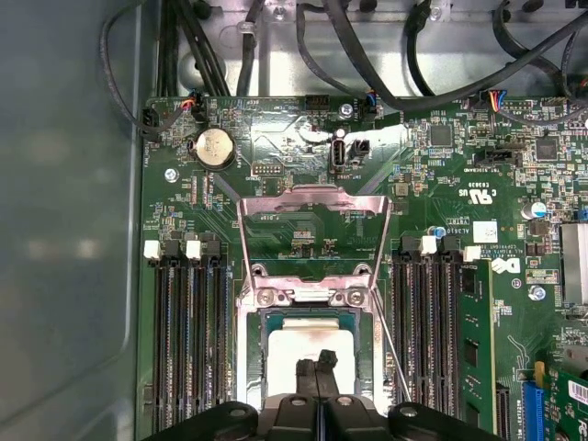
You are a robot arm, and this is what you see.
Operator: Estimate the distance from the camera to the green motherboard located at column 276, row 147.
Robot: 198 mm
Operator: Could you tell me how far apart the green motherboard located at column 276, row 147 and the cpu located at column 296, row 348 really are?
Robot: 106 mm
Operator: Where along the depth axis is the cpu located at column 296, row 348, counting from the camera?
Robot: 182 mm
